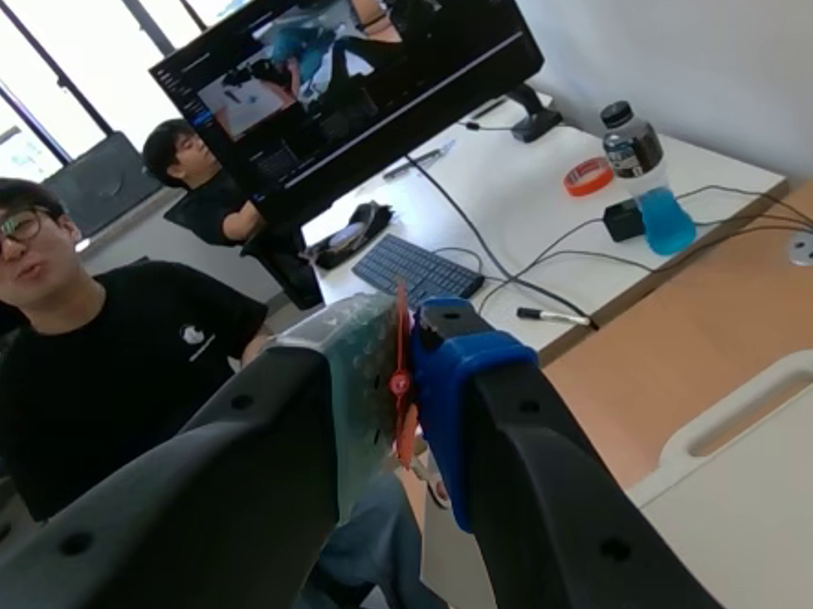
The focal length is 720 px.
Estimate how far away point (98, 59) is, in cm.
304.3
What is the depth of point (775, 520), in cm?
40.5
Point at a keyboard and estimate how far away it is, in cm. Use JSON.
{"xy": [395, 259], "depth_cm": 141.5}
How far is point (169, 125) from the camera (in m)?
2.620
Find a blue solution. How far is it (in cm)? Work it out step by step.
Position in the image: (668, 222)
Endpoints: (649, 191), (679, 250)
Span in pixels = √((679 - 649)² + (250 - 191)²) = 66 px
Real span ≈ 9.5 cm
Distance = focal length · real span / span in pixels = 720 · 9.5 / 66 = 103.6 cm
